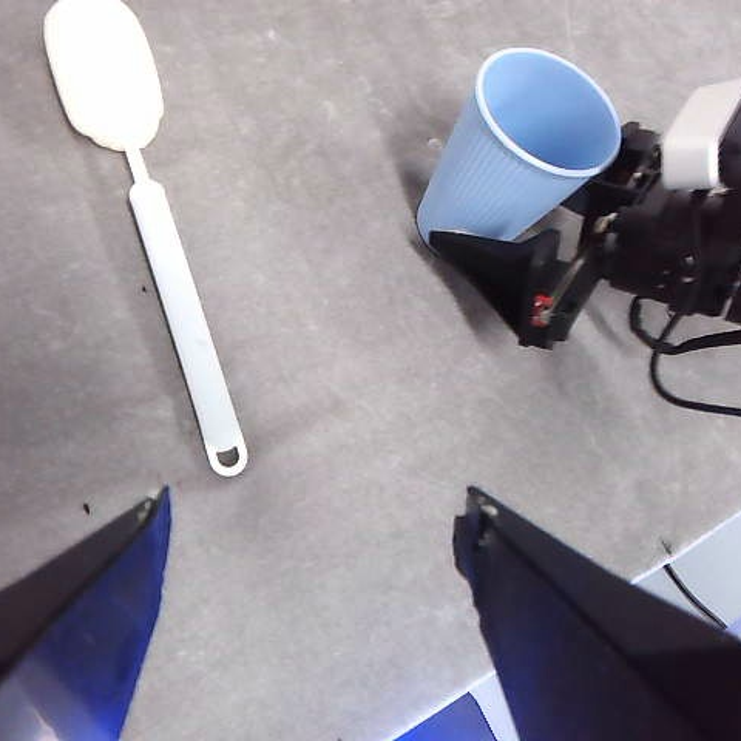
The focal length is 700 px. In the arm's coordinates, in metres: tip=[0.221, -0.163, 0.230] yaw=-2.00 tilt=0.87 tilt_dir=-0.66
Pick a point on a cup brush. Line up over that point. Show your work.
Cup brush: pixel (175, 292)
Where the gripper would land: (192, 658)
Gap right in the image ≈ -0.025 m
Gap up in the image ≈ 0.174 m
Image right, in the arm's axes = (cos(yaw), sin(yaw)) = (cos(-2.00), sin(-2.00)) = (-0.416, -0.909)
Image up, in the arm's axes = (-sin(yaw), cos(yaw)) = (0.909, -0.416)
Move = gap right × image right + gap up × image up = -0.025 × (-0.416, -0.909) + 0.174 × (0.909, -0.416) = (0.169, -0.050) m
Goal = tip + move = (0.221, -0.163) + (0.169, -0.050) = (0.390, -0.213) m
Length of the move = √(0.169² + (-0.050)²) = 0.176 m
Lined up before moving (within 0.02 m)? 0.176 ≥ 0.02, so no
